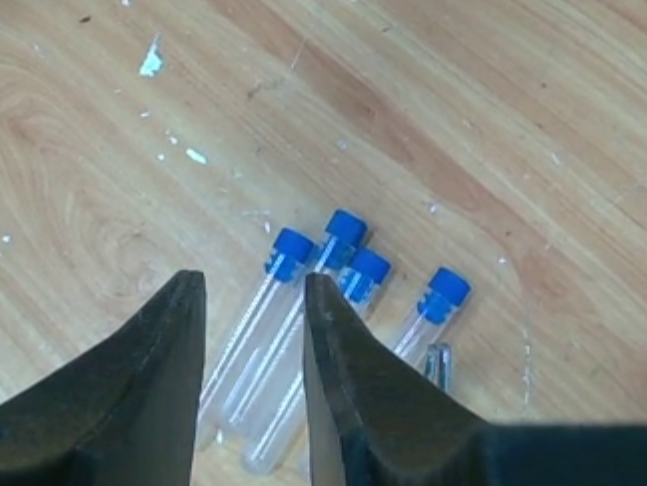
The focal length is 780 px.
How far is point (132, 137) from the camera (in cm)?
29.4
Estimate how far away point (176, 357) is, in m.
0.11
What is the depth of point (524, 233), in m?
0.27
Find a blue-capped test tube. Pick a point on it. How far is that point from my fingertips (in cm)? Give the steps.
Where the fingertips would meet: at (251, 293), depth ≈ 14.9 cm
Blue-capped test tube: at (280, 291), depth ≈ 27.4 cm
Ahead = object depth − fingertip depth = 27.4 − 14.9 = 12.5 cm
Right of the fingertips ≈ 0.5 cm
Down from the fingertips ≈ 1.5 cm
Distance = √(ahead² + right² + down²) = √(12.5² + 0.5² + 1.5²) = 12.6 cm
